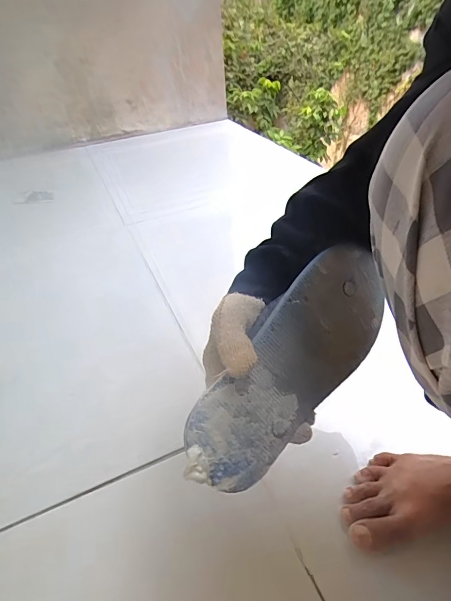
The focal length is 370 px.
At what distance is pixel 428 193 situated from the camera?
0.179m

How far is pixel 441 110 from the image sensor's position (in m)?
0.167

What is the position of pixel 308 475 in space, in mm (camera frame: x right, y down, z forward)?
(95, 201, 423)

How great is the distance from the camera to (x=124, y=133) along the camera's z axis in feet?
5.029

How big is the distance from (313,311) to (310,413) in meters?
0.090

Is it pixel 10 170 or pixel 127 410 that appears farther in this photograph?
pixel 10 170

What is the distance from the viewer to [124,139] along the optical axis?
1524 millimetres

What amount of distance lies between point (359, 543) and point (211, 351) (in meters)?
0.239

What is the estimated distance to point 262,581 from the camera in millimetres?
355

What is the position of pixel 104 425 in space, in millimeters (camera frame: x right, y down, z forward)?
(-161, 167, 491)

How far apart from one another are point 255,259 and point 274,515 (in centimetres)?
27.2

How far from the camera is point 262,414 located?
299 millimetres

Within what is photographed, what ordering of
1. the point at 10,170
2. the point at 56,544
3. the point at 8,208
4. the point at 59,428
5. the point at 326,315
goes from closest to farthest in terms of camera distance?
the point at 326,315 < the point at 56,544 < the point at 59,428 < the point at 8,208 < the point at 10,170

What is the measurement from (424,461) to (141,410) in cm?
34.7

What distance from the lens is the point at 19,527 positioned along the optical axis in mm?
397

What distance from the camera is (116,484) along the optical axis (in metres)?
0.430

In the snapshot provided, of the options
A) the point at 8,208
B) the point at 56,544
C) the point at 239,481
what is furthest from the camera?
the point at 8,208

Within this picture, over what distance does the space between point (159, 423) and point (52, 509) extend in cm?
14.8

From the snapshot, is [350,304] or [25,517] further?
[25,517]

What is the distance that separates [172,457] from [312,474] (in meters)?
0.167

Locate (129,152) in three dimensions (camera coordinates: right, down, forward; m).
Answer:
(-0.364, -0.558, 1.394)

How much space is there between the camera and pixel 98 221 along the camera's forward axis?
0.930 metres

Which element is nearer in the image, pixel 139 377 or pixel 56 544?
pixel 56 544
